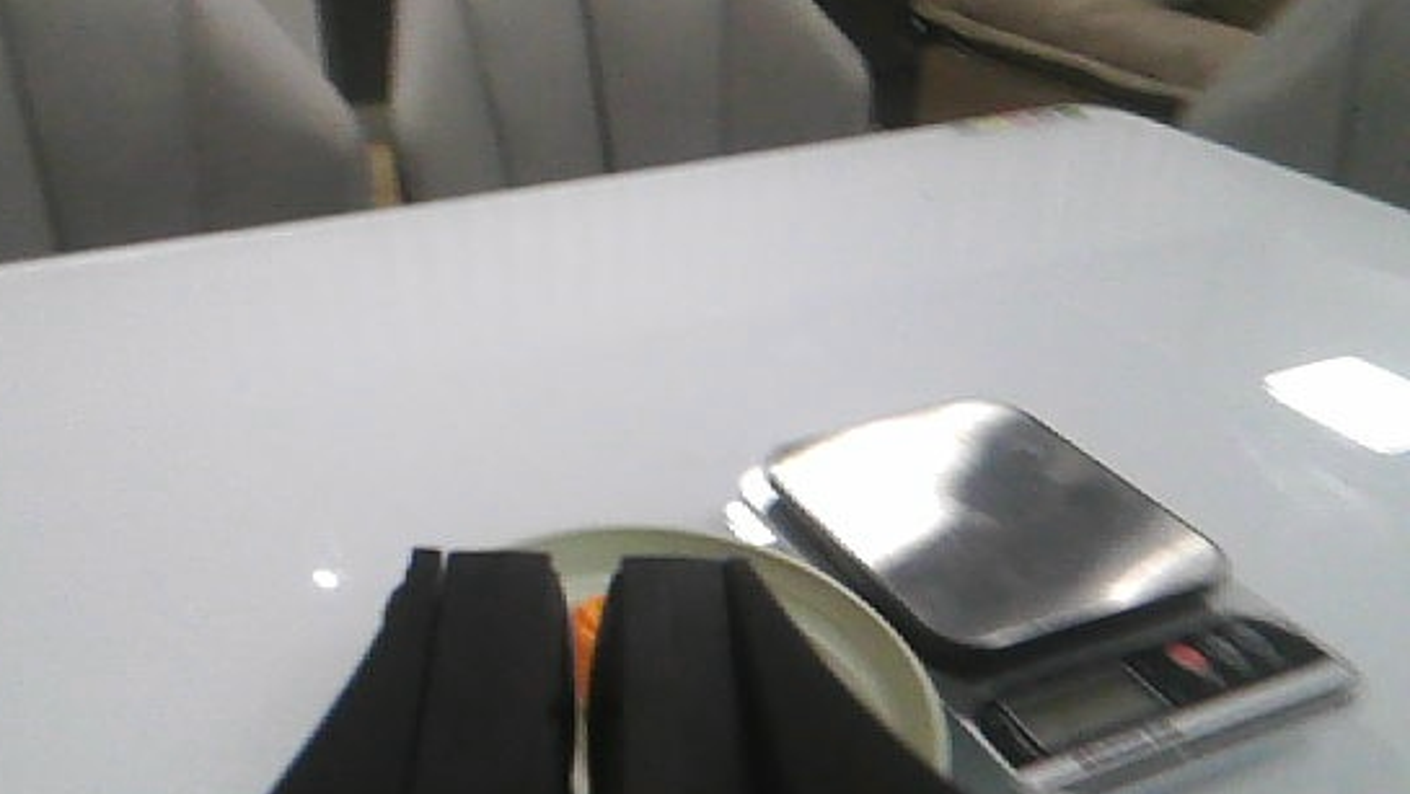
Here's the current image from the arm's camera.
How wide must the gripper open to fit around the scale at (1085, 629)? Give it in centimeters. 19.6 cm.
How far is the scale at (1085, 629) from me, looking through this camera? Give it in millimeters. 455 mm.
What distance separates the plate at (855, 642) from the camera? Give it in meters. 0.463 m.
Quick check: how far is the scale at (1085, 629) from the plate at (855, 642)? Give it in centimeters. 8.1 cm.
